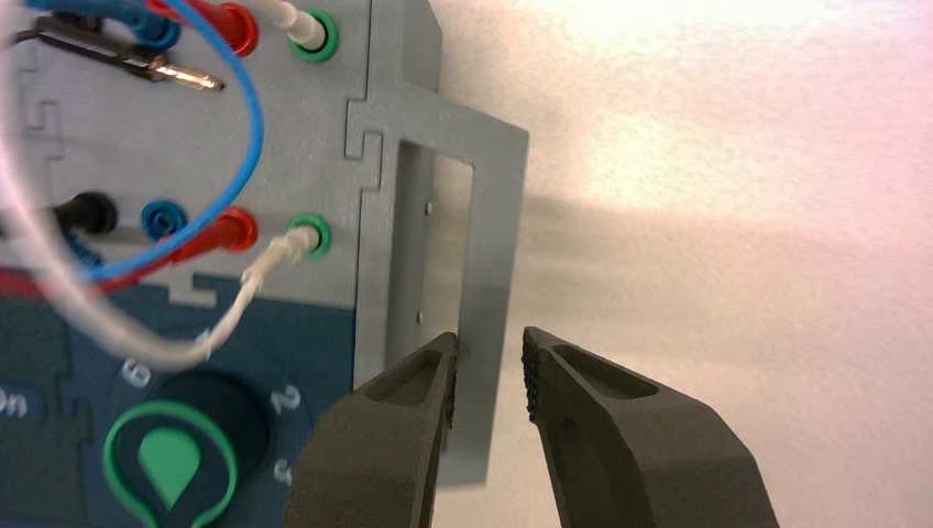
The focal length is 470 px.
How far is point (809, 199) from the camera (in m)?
0.207
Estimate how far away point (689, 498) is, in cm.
6.9
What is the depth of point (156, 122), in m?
0.138
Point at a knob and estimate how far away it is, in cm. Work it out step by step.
Location: (186, 444)
Edges: (142, 403), (233, 495)
Size in pixels = √((233 - 142)² + (495 - 403)²) = 129 px
Physical size ≈ 3.9 cm
Distance = focal length · physical size / size in pixels = 470 · 3.9 / 129 = 14.2 cm
